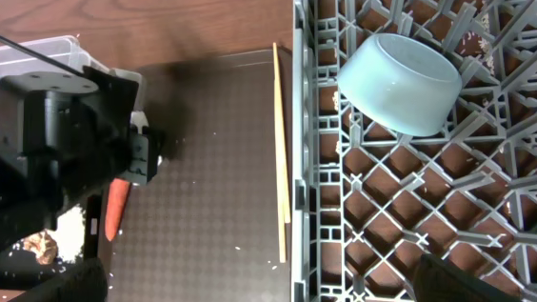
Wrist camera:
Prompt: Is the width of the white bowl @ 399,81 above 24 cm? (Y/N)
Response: N

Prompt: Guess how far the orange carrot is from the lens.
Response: 45.1 cm

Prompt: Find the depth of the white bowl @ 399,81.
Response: 26.1 cm

